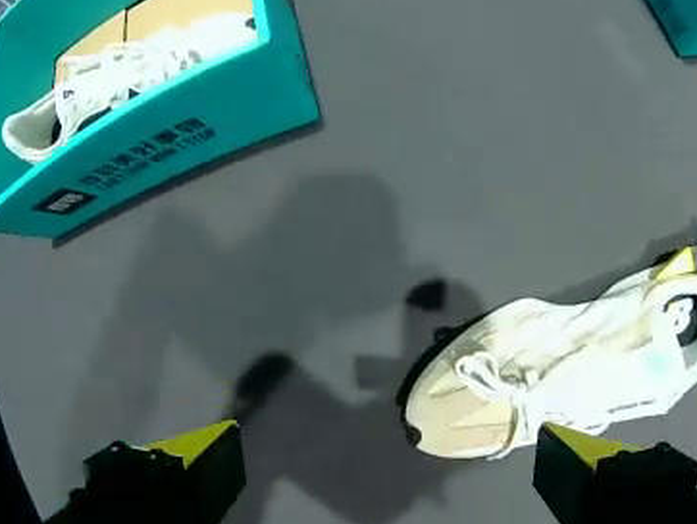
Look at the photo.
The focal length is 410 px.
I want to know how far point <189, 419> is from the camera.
378 millimeters
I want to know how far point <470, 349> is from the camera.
287 millimeters
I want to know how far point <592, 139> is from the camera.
316 millimeters
